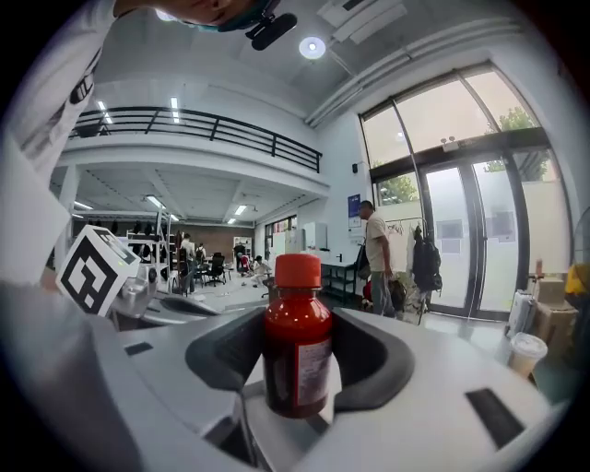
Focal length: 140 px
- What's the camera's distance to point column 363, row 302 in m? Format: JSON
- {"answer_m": 2.33}
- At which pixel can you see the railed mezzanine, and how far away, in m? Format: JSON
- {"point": [213, 124], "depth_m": 2.06}
